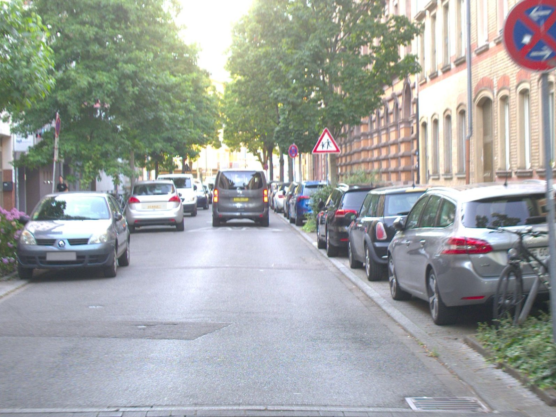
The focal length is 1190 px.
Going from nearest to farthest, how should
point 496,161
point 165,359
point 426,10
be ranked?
1. point 165,359
2. point 496,161
3. point 426,10

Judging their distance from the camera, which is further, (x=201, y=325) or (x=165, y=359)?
(x=201, y=325)

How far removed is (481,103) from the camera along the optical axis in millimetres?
33675

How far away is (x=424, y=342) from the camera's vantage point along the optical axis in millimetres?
11828

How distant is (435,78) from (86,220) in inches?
938

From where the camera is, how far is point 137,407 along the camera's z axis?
846cm

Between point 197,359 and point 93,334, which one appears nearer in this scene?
point 197,359

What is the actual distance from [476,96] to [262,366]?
83.4ft

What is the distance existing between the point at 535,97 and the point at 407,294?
45.4 ft

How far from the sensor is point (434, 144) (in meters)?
43.2

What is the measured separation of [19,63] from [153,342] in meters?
9.92

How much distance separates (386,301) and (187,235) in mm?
17651

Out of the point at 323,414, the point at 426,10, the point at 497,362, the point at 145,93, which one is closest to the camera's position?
the point at 323,414

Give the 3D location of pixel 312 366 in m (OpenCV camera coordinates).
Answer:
(0.30, 1.36, 10.34)

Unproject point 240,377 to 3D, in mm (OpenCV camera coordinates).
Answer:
(-299, 1358, 9652)

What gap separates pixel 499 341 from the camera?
35.3 ft

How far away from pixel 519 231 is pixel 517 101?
19.6m

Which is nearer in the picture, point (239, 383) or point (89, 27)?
point (239, 383)

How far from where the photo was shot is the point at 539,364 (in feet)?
30.7

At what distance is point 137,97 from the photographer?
36.0 meters

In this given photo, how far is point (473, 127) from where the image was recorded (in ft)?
118

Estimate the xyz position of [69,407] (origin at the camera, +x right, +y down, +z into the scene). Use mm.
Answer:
(-1491, 1411, 8504)

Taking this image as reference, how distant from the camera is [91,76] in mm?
34720
